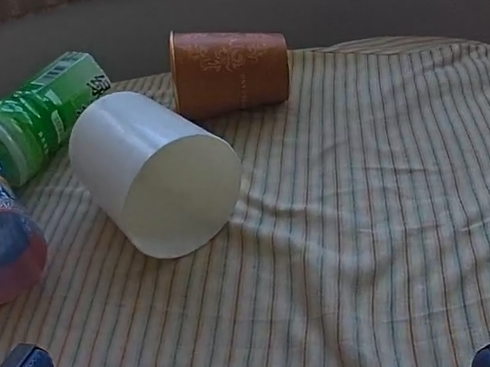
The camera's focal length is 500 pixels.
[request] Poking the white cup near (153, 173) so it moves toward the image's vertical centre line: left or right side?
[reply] left
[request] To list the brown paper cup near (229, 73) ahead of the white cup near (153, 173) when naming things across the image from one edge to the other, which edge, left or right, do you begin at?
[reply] right
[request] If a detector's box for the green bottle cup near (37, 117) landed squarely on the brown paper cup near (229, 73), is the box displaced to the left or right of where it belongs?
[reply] right
